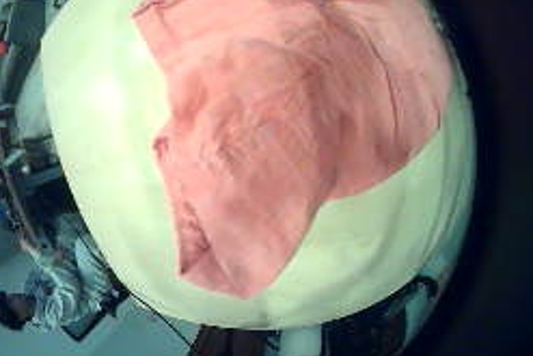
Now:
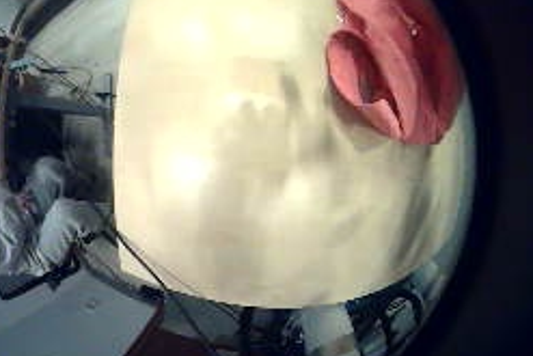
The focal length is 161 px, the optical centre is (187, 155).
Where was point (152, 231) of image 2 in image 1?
[141, 289]
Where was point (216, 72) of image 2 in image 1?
[120, 200]
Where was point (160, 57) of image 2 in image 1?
[86, 185]
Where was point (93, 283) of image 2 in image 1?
hidden
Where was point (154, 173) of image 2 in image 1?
[123, 260]
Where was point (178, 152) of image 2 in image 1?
[127, 250]
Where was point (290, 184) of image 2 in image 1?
hidden
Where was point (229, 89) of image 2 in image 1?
[133, 213]
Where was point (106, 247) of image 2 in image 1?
hidden
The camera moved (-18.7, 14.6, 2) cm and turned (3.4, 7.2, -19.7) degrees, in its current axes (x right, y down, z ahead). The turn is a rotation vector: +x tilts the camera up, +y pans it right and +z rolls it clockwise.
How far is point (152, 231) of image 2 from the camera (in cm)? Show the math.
Match in image 1: (141, 289)
Lens distortion: too large to triangulate
Estimated depth ≈ 23.8 cm
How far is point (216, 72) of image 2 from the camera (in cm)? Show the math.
Match in image 1: (120, 200)
Lens distortion: too large to triangulate
Estimated depth ≈ 19.2 cm
